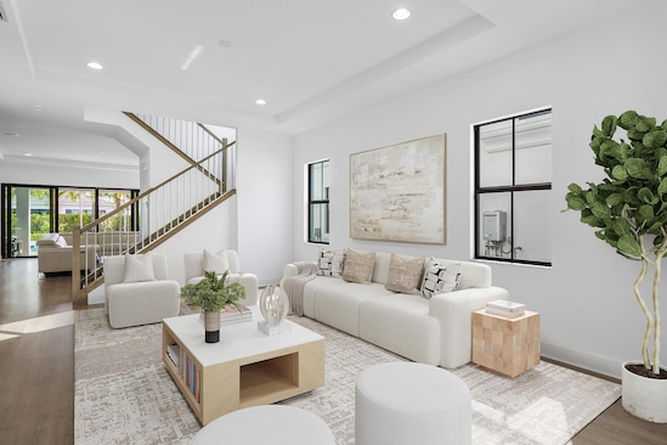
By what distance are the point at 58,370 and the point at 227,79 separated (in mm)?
3536

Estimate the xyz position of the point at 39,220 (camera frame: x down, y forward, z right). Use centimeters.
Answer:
(-6, 1208, -892)

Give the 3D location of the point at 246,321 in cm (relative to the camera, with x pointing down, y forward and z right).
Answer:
(79, 310, -69)

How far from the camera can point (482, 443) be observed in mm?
2097

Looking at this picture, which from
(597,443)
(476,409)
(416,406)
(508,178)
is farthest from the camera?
(508,178)

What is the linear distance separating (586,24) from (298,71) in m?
2.94

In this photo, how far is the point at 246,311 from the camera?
316cm

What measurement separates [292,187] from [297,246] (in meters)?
1.10

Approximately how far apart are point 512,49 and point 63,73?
16.8 ft

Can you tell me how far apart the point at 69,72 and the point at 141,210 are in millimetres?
2754

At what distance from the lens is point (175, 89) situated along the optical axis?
527 centimetres

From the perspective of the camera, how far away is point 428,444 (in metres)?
1.62

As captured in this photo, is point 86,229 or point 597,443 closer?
point 597,443

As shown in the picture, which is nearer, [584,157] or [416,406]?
[416,406]

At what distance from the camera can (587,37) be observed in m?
3.09

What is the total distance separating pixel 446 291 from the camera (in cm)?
341

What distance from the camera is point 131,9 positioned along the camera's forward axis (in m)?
3.26

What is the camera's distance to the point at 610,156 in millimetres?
2462

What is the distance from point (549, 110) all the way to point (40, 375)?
4.85 m

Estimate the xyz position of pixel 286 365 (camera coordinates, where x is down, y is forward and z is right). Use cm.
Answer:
(102, 277, -33)

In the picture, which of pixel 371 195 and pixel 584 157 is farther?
pixel 371 195

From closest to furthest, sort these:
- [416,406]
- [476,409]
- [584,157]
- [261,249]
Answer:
[416,406] < [476,409] < [584,157] < [261,249]

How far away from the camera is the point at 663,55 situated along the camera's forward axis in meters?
2.68
